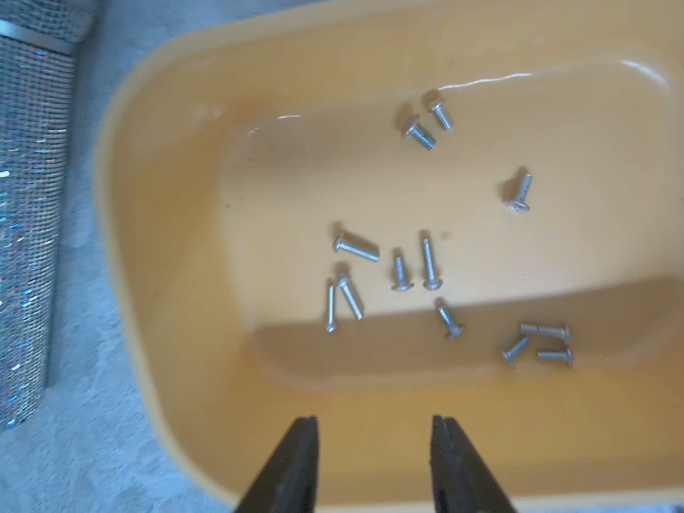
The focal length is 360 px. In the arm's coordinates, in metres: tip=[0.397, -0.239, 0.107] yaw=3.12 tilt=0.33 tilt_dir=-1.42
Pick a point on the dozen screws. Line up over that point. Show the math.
Dozen screws: pixel (400, 273)
Spot straight below the gripper: (389, 305)
Error right in the image ≈ 0.006 m
Error up in the image ≈ 0.016 m
Image right, in the arm's axes = (cos(yaw), sin(yaw)) = (cos(3.12), sin(3.12)) = (-1.000, 0.022)
Image up, in the arm's axes = (-sin(yaw), cos(yaw)) = (-0.022, -1.000)
Move = error right * image right + error up * image up = 0.006 * (-1.000, 0.022) + 0.016 * (-0.022, -1.000) = (-0.006, -0.016) m
New position = tip + move = (0.397, -0.239) + (-0.006, -0.016) = (0.391, -0.255) m
Length of the move = sqrt((-0.006)^2 + (-0.016)^2) = 0.017 m
Lined up before the move (within 0.02 m)? 0.017 < 0.02, so yes
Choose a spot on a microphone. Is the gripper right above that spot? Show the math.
Microphone: pixel (1, 224)
Spot straight below the gripper: (389, 305)
Error right in the image ≈ -0.171 m
Error up in the image ≈ 0.041 m
Image right, in the arm's axes = (cos(yaw), sin(yaw)) = (cos(3.12), sin(3.12)) = (-1.000, 0.022)
Image up, in the arm's axes = (-sin(yaw), cos(yaw)) = (-0.022, -1.000)
Move = error right * image right + error up * image up = -0.171 * (-1.000, 0.022) + 0.041 * (-0.022, -1.000) = (0.170, -0.045) m
New position = tip + move = (0.397, -0.239) + (0.170, -0.045) = (0.567, -0.284) m
Length of the move = sqrt(0.170^2 + (-0.045)^2) = 0.176 m
Lined up (within 0.02 m)? 0.176 >= 0.02, so no
